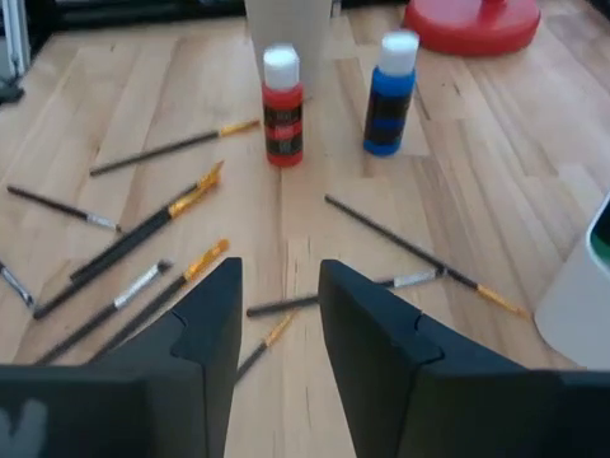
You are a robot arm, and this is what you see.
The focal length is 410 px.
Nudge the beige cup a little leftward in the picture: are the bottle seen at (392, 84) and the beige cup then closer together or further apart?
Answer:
further apart
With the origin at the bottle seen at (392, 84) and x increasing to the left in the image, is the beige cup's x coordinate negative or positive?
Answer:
positive
